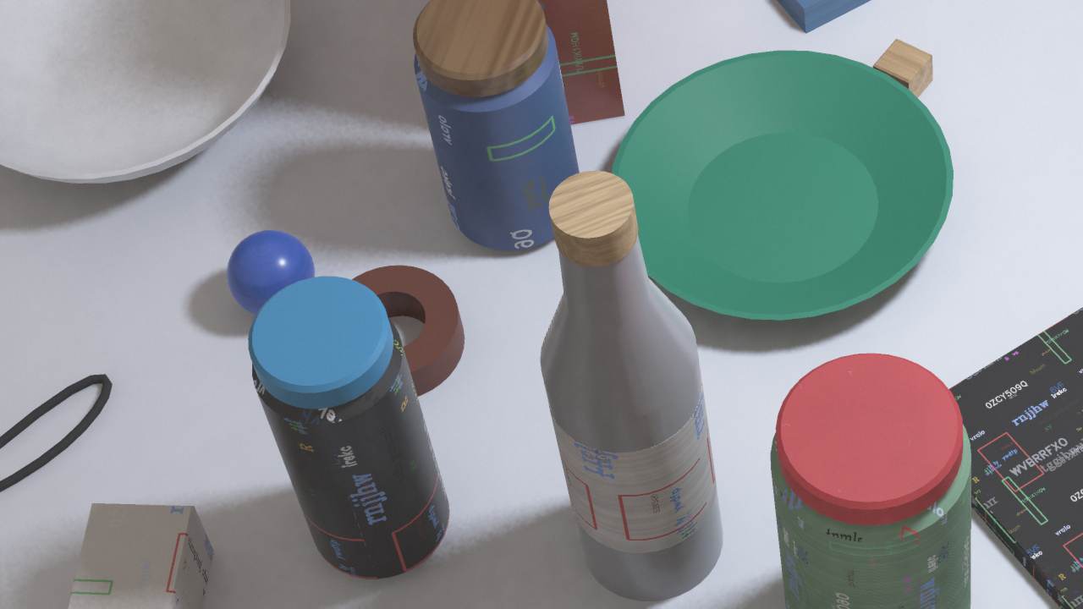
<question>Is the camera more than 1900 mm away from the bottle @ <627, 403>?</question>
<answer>no</answer>
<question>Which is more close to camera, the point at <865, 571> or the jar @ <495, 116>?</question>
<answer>the point at <865, 571></answer>
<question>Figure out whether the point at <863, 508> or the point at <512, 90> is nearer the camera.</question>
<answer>the point at <863, 508></answer>
